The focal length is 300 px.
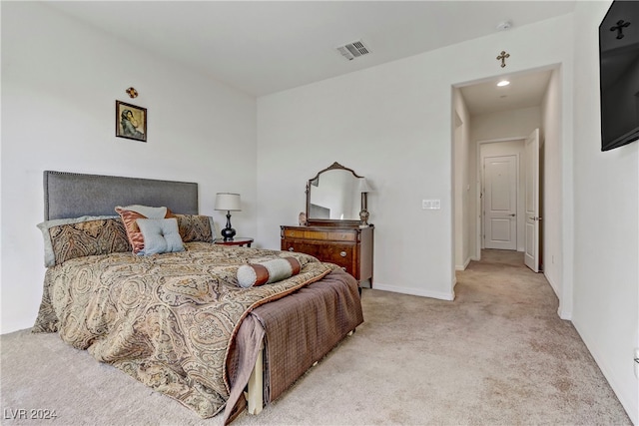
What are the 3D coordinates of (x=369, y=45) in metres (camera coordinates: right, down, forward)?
(0.57, -1.88, 3.43)

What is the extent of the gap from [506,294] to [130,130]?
4.63 metres

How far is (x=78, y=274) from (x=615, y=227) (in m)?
3.57

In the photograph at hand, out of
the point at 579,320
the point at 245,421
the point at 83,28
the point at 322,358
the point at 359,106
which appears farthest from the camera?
the point at 359,106

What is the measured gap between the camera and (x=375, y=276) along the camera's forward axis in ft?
13.1

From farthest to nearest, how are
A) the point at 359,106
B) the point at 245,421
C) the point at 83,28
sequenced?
the point at 359,106
the point at 83,28
the point at 245,421

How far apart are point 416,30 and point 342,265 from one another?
2.67 meters

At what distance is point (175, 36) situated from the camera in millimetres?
3225

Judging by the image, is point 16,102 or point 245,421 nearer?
point 245,421

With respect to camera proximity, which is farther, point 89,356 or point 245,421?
point 89,356

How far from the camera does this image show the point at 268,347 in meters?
1.53

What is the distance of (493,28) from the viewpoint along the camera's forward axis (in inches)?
121

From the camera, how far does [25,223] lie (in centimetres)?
259

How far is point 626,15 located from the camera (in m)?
1.45

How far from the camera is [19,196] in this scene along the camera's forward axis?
101 inches

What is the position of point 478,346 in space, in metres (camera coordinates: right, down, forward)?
(1.18, 0.99, 2.27)

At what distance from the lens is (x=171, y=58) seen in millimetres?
3688

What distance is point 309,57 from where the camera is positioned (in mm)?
3693

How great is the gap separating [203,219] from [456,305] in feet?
9.92

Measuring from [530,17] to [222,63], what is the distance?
11.0ft

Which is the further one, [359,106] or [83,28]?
[359,106]

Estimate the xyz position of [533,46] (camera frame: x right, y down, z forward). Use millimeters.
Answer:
(2107, -1640, 3000)

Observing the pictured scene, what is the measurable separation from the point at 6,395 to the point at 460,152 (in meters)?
5.60
